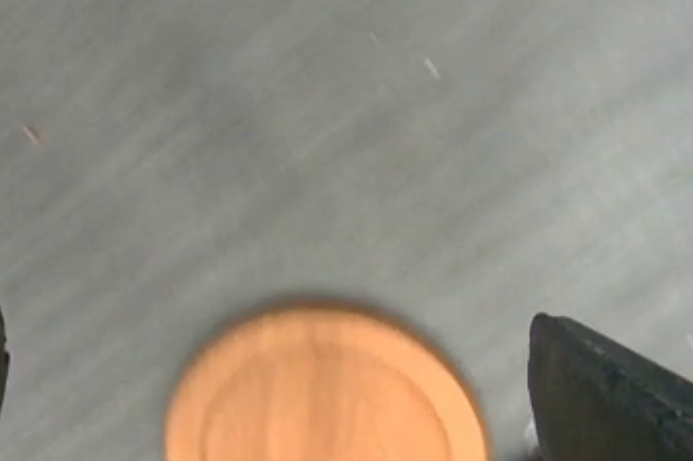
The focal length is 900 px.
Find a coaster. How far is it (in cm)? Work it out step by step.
Position in the image: (325, 437)
Endpoints: (166, 452), (487, 452)
Size in the image = 487 - 166 = 321 px
True size ~ 8.8 cm
Depth = focal length * true size / size in the image = 900 * 8.8 / 321 = 24.7 cm
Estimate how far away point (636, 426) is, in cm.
10.5
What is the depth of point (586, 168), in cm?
22.2
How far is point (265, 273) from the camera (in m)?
0.24
